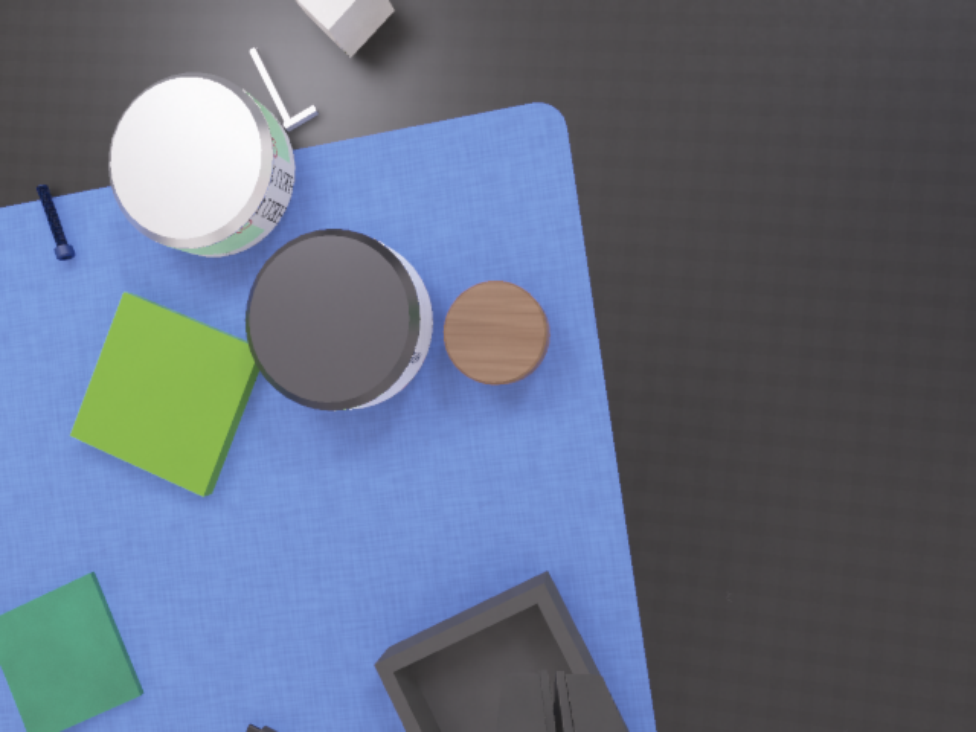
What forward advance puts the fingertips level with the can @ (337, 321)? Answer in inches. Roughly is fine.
10 in
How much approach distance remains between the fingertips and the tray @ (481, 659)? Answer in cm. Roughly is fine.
24 cm
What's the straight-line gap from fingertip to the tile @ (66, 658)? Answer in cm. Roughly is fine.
40 cm
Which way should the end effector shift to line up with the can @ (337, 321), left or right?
Left
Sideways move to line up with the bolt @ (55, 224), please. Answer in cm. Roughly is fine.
Left: 23 cm
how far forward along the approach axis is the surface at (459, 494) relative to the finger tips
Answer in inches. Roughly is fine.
10 in
